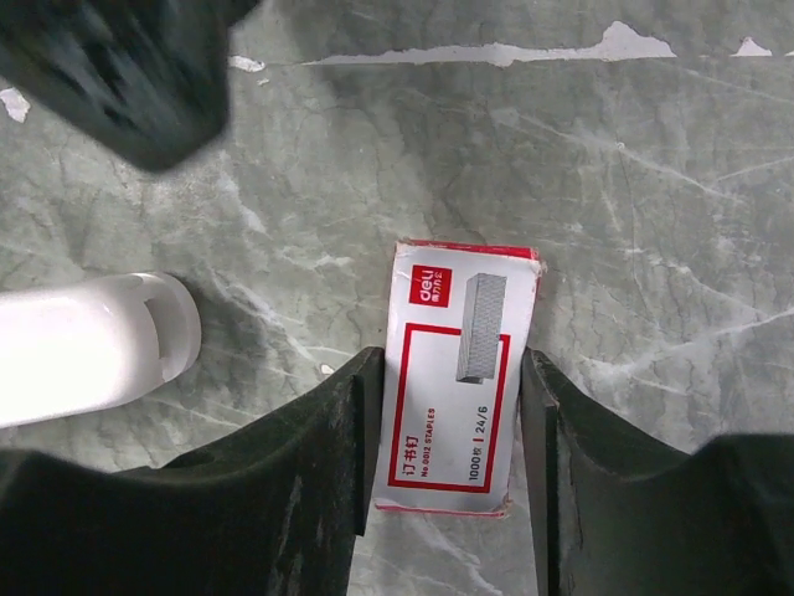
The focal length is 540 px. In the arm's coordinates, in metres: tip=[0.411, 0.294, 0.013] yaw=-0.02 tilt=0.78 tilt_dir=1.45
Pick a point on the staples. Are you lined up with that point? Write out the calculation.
Staples: at (465, 379)
Spot straight below the gripper: (453, 363)
Offset right in the picture ≈ 0.003 m
Offset up in the picture ≈ -0.002 m
Picture right, in the arm's axes = (cos(yaw), sin(yaw)) = (cos(-0.02), sin(-0.02)) = (1.000, -0.020)
Picture up, in the arm's axes = (-sin(yaw), cos(yaw)) = (0.020, 1.000)
Move = offset right · picture right + offset up · picture up = 0.003 · (1.000, -0.020) + (-0.002) · (0.020, 1.000) = (0.003, -0.002) m
Target = tip + move = (0.411, 0.294) + (0.003, -0.002) = (0.414, 0.292) m
Distance to move = √(0.003² + (-0.002)²) = 0.004 m
Lined up (within 0.02 m)? 0.004 < 0.02, so yes
